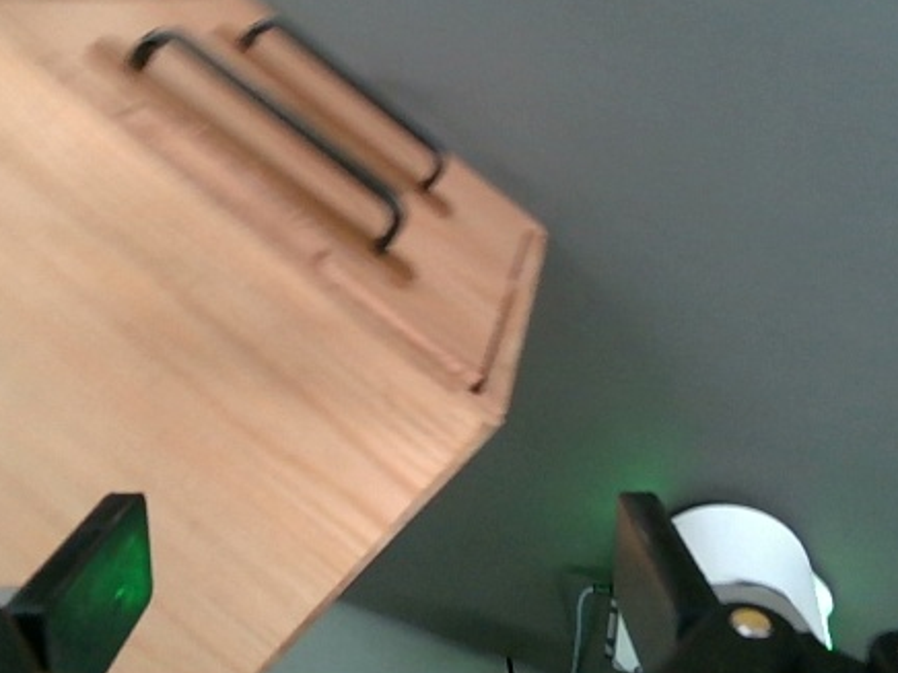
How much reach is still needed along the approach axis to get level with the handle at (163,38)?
26.5 centimetres
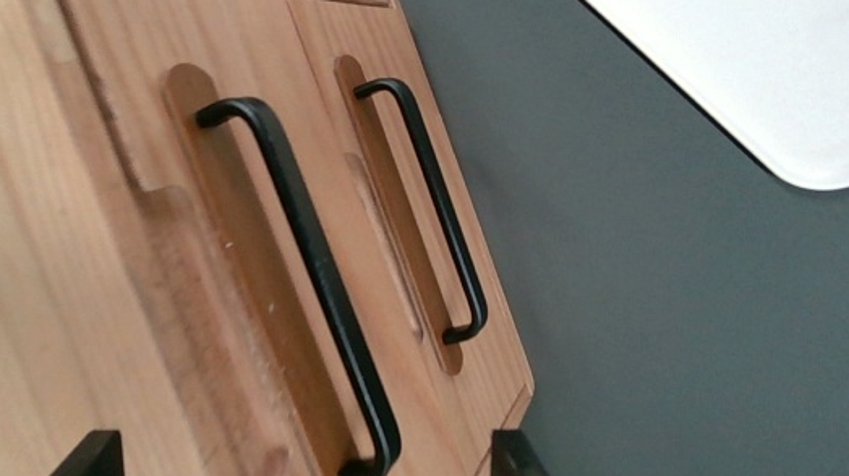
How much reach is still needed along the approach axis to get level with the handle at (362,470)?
9.7 centimetres
